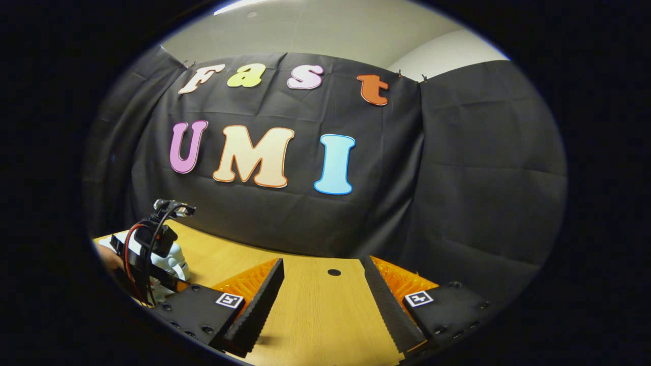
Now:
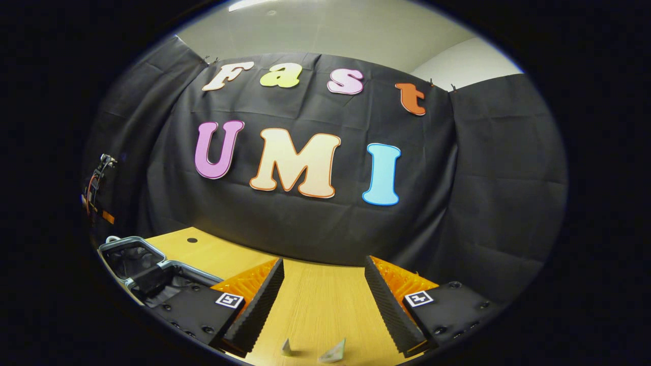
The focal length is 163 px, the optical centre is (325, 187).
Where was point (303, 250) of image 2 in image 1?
[261, 238]
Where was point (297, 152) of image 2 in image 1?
[253, 146]
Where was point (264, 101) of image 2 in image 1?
[228, 101]
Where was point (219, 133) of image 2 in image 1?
[189, 132]
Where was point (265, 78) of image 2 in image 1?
[232, 79]
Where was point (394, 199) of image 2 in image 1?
[348, 188]
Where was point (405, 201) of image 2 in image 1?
[359, 190]
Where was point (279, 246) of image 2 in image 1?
[239, 234]
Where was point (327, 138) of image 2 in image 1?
[281, 131]
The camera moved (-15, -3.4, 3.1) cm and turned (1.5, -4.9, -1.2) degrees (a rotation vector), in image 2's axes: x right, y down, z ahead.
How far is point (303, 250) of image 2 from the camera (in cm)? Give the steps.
In image 1: (261, 238)
Lens distortion: too large to triangulate
Depth ≈ 68.2 cm
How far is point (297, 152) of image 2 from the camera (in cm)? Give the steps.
In image 1: (253, 146)
Lens distortion: too large to triangulate
Depth ≈ 69.2 cm
